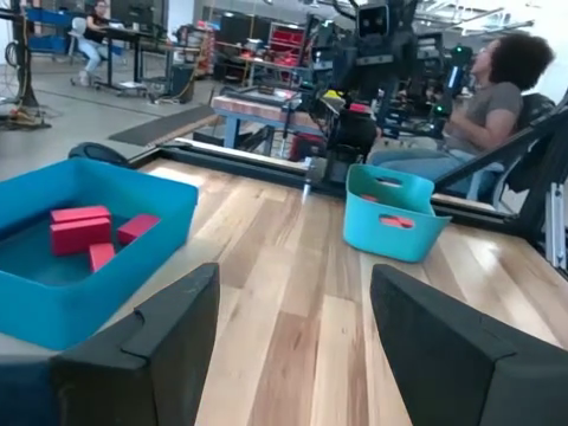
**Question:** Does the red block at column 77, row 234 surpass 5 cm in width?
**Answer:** Nope.

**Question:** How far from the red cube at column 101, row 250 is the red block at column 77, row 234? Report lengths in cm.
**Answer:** 3.5 cm.

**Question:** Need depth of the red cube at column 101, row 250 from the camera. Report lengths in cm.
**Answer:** 40.4 cm.

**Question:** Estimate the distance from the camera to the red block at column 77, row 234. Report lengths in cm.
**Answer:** 41.3 cm.

